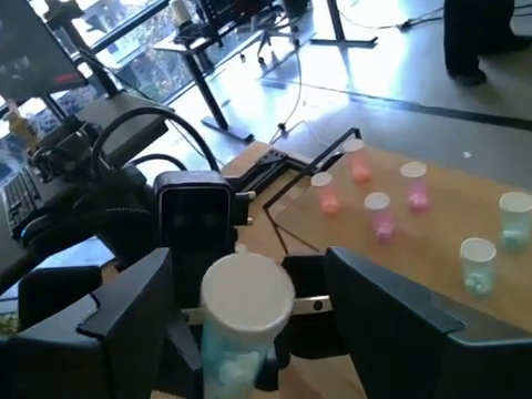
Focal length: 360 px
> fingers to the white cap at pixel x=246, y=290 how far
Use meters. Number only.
0.014
